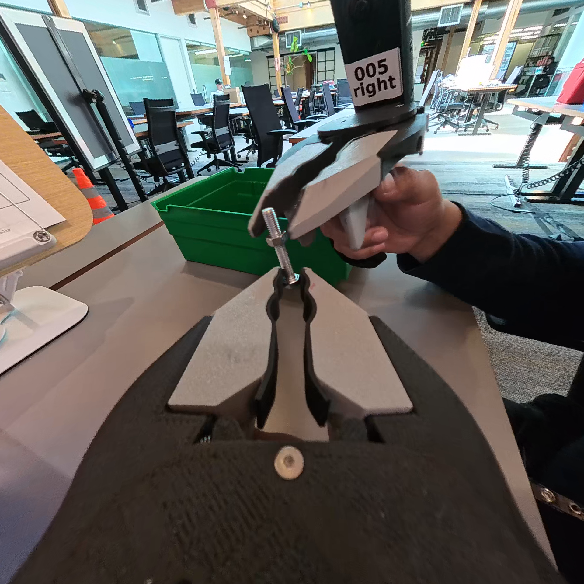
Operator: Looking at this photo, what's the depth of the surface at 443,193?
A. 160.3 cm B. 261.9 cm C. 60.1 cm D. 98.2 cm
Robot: B
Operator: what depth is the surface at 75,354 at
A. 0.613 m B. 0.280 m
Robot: B
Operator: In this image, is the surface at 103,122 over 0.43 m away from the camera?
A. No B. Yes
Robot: B
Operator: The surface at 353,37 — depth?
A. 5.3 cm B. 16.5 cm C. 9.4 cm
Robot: B
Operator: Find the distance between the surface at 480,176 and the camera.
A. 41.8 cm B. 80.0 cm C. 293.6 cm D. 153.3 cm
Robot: C
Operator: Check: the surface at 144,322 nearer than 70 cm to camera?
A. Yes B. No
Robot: A
